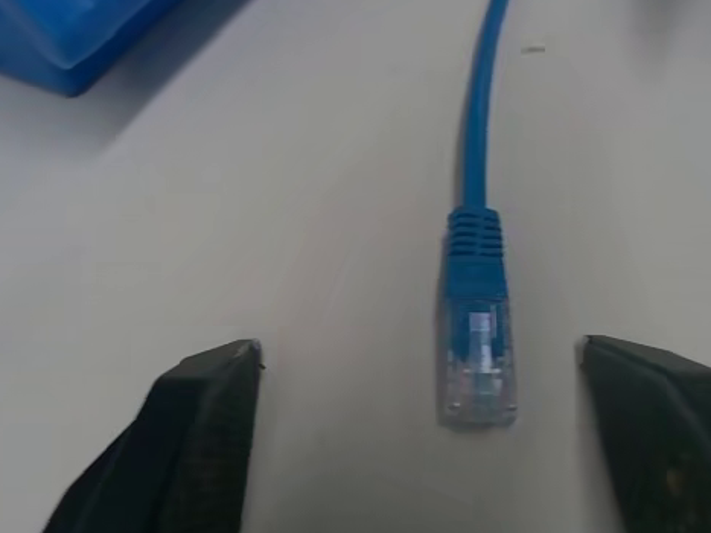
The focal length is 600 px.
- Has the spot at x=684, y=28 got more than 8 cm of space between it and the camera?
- Yes
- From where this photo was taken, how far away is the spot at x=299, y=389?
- 10 cm
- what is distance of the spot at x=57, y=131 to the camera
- 14 cm
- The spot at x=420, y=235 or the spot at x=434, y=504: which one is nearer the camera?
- The spot at x=434, y=504
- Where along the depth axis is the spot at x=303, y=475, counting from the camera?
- 9 cm
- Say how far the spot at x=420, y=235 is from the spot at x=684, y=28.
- 9 cm
